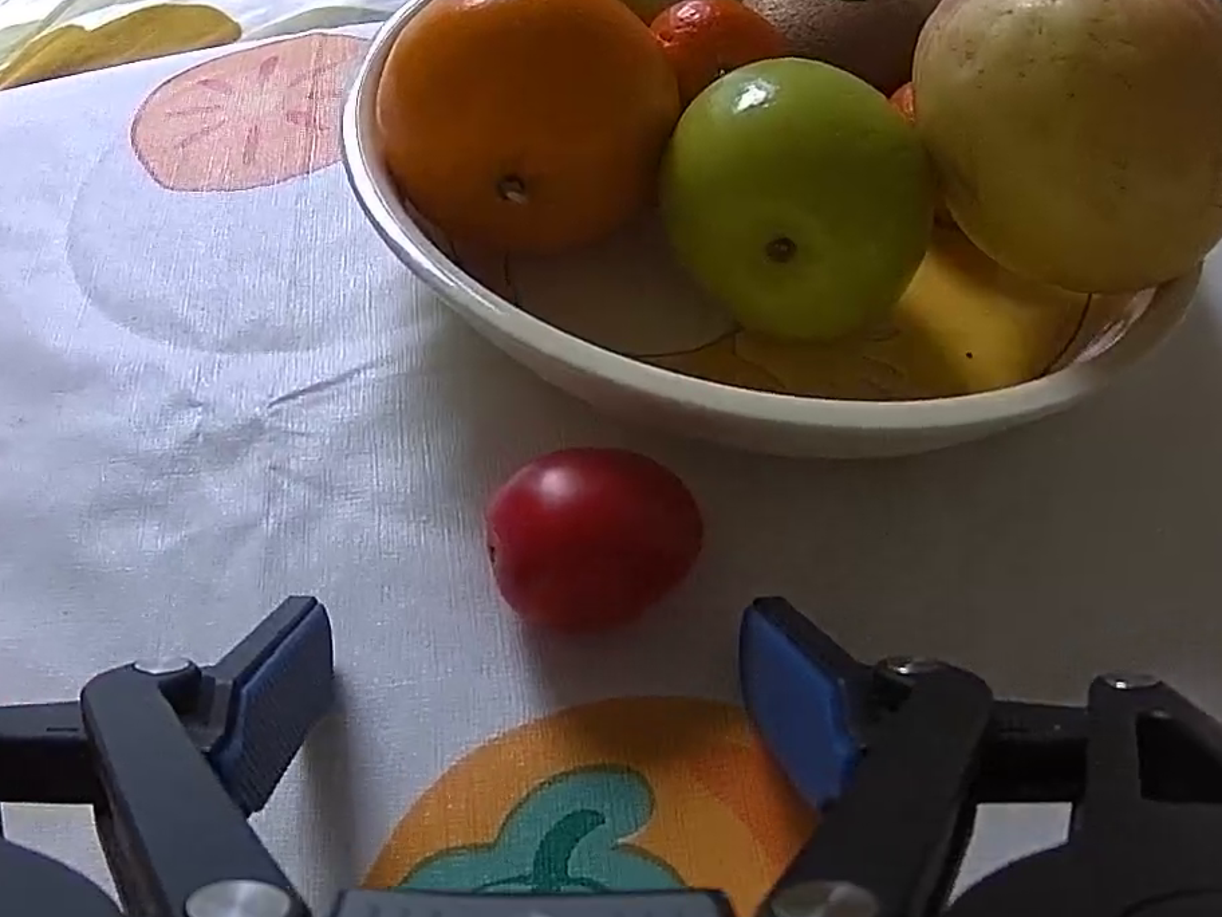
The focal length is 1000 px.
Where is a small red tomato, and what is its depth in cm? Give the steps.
Position in the image: (592, 532)
Endpoints: (492, 562), (699, 511)
Size in the image = √((699 − 492)² + (562 − 511)²) = 213 px
True size ≈ 3.5 cm
Depth = focal length × true size ÷ size in the image = 1000 × 3.5 ÷ 213 = 16.4 cm
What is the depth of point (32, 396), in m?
0.204
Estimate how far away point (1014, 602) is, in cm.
16.4
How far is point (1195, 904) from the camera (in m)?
0.049
